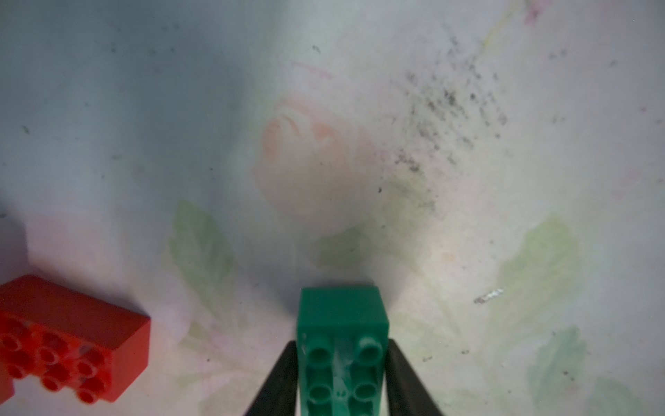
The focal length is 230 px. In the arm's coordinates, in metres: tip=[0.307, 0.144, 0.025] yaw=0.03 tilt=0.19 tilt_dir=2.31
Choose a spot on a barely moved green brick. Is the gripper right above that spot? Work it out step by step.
Barely moved green brick: at (342, 313)
Spot straight below the gripper: (337, 349)
Gap right in the picture: about 0.003 m
Gap up in the picture: about 0.021 m
Picture right, in the arm's axes = (cos(yaw), sin(yaw)) = (cos(0.03), sin(0.03)) = (1.000, 0.030)
Picture up, in the arm's axes = (-sin(yaw), cos(yaw)) = (-0.030, 1.000)
Move = gap right * picture right + gap up * picture up = 0.003 * (1.000, 0.030) + 0.021 * (-0.030, 1.000) = (0.002, 0.021) m
Target = tip + move = (0.307, 0.144) + (0.002, 0.021) = (0.309, 0.165) m
Length of the move = sqrt(0.002^2 + 0.021^2) = 0.021 m
Lined up (within 0.02 m)? 0.021 >= 0.02, so no
